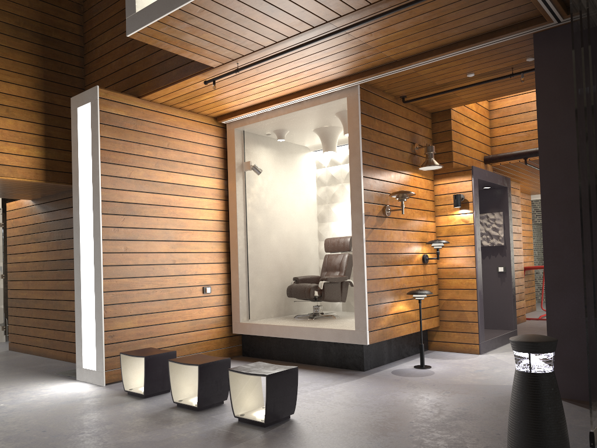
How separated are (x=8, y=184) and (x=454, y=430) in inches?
217

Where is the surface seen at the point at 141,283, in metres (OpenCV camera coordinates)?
(-1.71, 0.36, 5.63)

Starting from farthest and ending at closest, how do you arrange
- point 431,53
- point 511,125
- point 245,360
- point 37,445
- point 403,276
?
point 511,125 > point 245,360 > point 403,276 > point 431,53 > point 37,445

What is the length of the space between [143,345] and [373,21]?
3.95 meters

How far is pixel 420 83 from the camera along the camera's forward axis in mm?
5538

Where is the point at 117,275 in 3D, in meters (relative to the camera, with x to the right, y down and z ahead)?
(-1.90, 0.27, 5.41)

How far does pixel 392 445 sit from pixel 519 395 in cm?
84

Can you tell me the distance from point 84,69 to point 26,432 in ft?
14.8

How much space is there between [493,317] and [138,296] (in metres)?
4.93

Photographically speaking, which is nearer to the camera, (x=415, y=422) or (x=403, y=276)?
(x=415, y=422)

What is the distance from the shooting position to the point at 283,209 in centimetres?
720

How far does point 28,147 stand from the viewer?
5915mm

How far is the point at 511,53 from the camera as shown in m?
4.80

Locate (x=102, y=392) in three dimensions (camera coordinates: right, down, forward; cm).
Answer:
(-189, 138, 499)

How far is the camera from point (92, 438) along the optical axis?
3619mm

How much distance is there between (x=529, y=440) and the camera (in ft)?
9.83

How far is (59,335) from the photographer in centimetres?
688

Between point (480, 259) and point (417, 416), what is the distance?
3.08 metres

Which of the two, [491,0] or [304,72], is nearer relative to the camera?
[491,0]

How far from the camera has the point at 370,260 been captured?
213 inches

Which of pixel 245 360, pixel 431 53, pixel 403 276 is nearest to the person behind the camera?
pixel 431 53

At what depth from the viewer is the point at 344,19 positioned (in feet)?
13.2

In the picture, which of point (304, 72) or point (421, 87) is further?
point (421, 87)
